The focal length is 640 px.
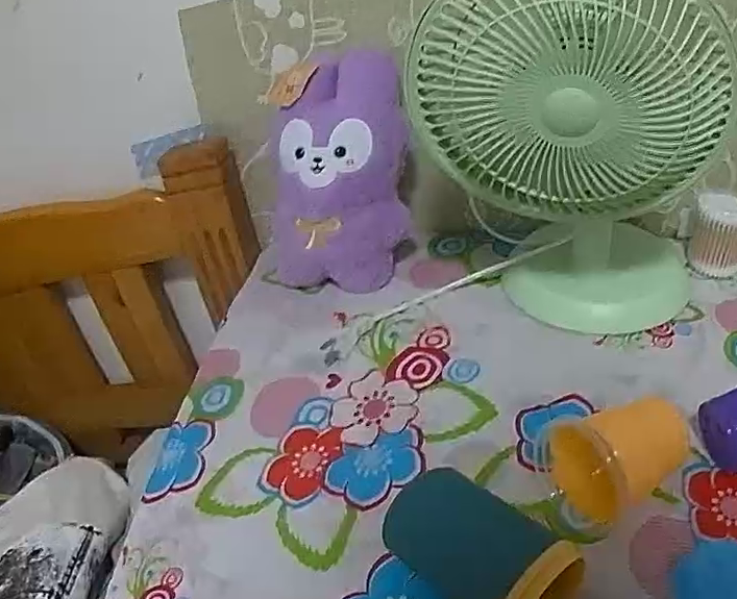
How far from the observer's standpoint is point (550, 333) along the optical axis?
0.527 metres

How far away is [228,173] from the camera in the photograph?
65.9 centimetres

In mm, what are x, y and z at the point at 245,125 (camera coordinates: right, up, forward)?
(-135, 188, 658)

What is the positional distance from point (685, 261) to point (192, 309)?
0.580 m

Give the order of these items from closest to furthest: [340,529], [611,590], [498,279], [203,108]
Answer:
[611,590] < [340,529] < [498,279] < [203,108]

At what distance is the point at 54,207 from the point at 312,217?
354mm

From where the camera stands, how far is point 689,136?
36.8 centimetres

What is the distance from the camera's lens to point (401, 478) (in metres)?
0.429

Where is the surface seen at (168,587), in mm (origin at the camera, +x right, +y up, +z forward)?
(-146, -182, 393)

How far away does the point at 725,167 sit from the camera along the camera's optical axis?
57.6cm

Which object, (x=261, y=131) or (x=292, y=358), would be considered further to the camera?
(x=261, y=131)

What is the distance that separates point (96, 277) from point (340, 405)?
0.429 m

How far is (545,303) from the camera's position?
1.778 feet

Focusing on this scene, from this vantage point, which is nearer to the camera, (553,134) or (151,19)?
(553,134)

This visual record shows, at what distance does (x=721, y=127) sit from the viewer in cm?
37.3

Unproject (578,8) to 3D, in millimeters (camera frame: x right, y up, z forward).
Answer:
(108, 181, 344)

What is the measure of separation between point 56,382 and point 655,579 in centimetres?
86.0

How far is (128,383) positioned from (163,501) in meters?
0.474

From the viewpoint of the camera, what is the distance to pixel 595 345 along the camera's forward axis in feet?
1.661

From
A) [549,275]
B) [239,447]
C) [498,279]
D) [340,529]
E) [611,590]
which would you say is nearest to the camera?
[611,590]

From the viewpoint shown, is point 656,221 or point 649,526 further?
point 656,221

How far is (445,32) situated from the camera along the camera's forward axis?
388 millimetres

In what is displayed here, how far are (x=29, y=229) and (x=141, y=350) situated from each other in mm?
227
